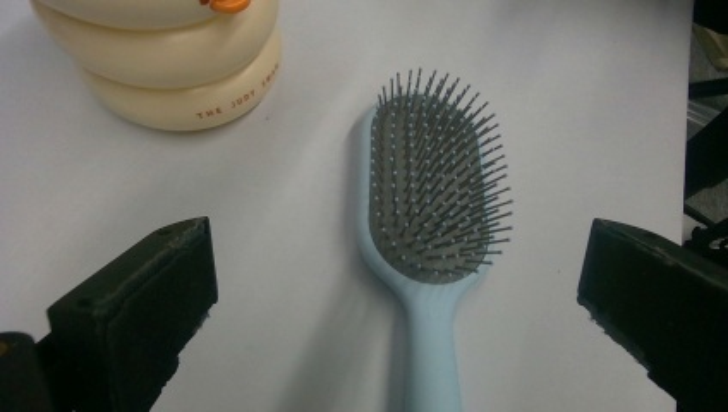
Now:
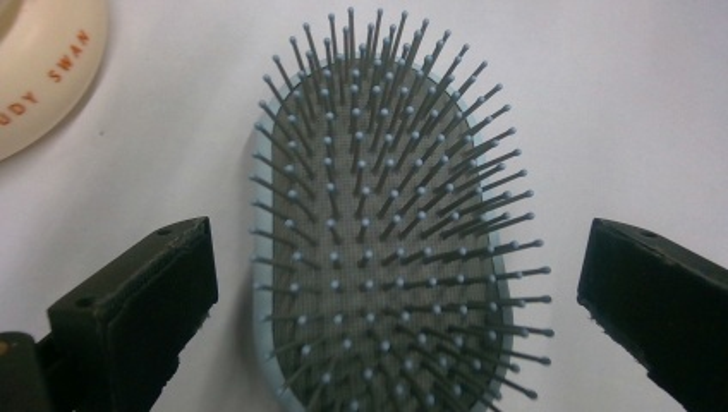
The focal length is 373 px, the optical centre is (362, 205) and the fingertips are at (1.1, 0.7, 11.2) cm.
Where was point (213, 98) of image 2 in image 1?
[331, 105]
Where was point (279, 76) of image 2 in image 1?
[381, 99]
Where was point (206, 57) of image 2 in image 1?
[329, 81]
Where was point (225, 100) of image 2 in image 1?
[340, 105]
